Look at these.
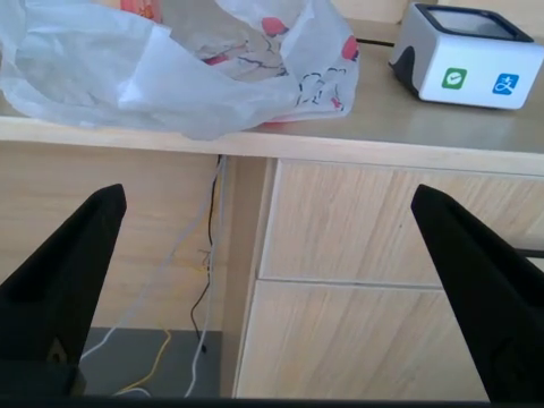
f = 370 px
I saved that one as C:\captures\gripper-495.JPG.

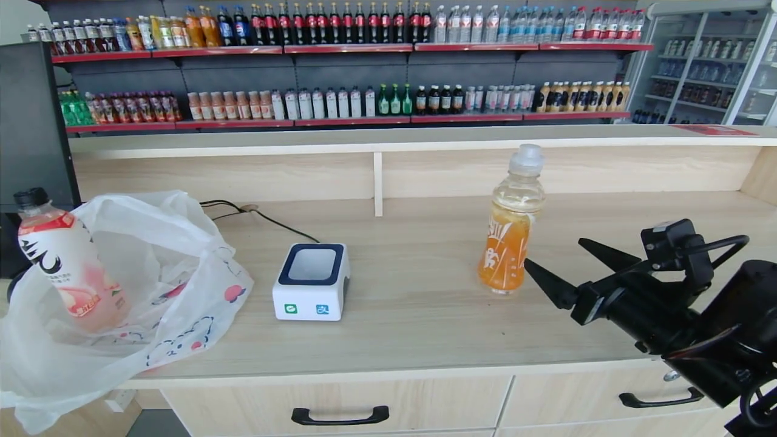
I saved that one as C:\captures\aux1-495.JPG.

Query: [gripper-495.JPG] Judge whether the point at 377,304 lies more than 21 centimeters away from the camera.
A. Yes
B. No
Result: A
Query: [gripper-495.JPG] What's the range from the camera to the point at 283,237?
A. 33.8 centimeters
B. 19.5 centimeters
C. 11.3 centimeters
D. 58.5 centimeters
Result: A
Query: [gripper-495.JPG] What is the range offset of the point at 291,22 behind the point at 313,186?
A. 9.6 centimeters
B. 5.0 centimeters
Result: A
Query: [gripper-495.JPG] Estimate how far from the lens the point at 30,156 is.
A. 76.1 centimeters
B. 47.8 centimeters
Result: A
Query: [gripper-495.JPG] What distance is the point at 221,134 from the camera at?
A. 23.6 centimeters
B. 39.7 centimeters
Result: A
